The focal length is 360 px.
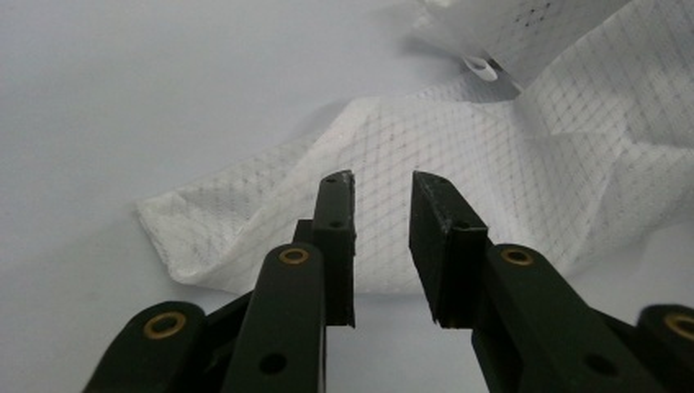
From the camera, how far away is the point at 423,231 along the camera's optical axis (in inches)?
3.72

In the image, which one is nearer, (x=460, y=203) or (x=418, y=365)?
(x=460, y=203)

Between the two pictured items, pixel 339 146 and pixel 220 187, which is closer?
pixel 220 187

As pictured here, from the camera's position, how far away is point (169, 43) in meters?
0.160

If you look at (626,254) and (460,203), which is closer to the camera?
(460,203)

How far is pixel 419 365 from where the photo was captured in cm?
14.6

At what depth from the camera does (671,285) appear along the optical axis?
223 millimetres

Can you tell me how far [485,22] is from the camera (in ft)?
0.669

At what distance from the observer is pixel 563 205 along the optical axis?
0.179 m

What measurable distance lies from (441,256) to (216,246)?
0.294 ft

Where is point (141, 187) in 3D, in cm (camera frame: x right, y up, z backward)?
(-7.7, 0.4, -13.3)

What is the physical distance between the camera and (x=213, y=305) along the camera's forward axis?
0.126 m

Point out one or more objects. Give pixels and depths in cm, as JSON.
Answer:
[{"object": "cloth", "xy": [490, 148], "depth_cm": 19.9}]

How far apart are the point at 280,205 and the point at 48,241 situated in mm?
78

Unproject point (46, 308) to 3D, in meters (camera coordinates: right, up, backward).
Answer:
(-0.093, -0.035, -0.110)

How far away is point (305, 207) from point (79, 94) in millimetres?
98

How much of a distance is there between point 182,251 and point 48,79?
0.085 m

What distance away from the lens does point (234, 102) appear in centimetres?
16.1
